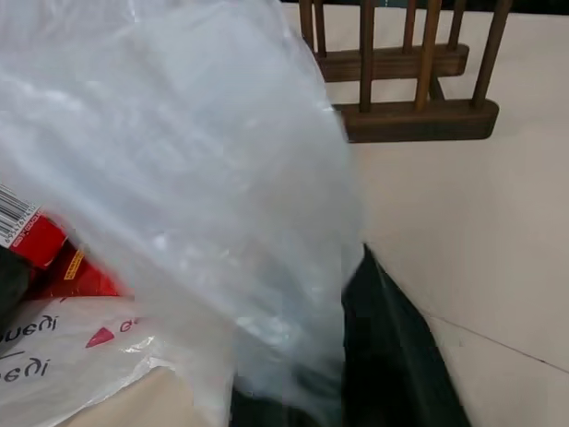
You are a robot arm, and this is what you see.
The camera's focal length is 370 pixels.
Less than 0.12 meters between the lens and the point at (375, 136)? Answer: Nope.
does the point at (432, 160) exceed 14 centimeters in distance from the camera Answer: Yep.
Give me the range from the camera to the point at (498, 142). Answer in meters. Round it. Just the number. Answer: 0.24
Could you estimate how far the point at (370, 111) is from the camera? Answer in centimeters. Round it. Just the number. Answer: 26
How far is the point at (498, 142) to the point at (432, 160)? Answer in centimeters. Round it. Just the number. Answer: 5
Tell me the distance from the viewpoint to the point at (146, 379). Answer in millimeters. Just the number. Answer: 155
